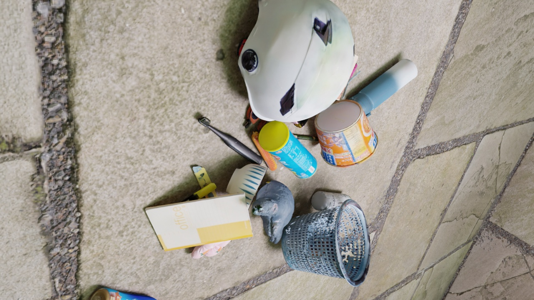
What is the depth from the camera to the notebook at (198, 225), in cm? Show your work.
Edge pixels: (153, 228), (249, 213)
Real size across the line of sight ≈ 20.9 cm
Apparent size = sqrt((249 - 153)^2 + (228 - 213)^2) = 97 px
Focal length ≈ 380 px
Depth = focal length * real size / apparent size = 380 * 20.9 / 97 = 81.9 cm
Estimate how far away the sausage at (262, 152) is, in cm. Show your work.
Edge pixels: (252, 132), (275, 170)
Real size across the line of sight ≈ 10.4 cm
Apparent size = sqrt((275 - 252)^2 + (170 - 132)^2) = 44 px
Depth = focal length * real size / apparent size = 380 * 10.4 / 44 = 89.8 cm
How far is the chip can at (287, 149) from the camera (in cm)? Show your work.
Edge pixels: (263, 126), (312, 175)
Real size across the line of sight ≈ 16.4 cm
Apparent size = sqrt((312 - 263)^2 + (175 - 126)^2) = 69 px
Depth = focal length * real size / apparent size = 380 * 16.4 / 69 = 90.3 cm
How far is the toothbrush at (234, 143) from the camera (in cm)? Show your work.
Edge pixels: (198, 118), (261, 163)
Real size across the line of sight ≈ 16.6 cm
Apparent size = sqrt((261 - 198)^2 + (163 - 118)^2) = 77 px
Depth = focal length * real size / apparent size = 380 * 16.6 / 77 = 81.9 cm
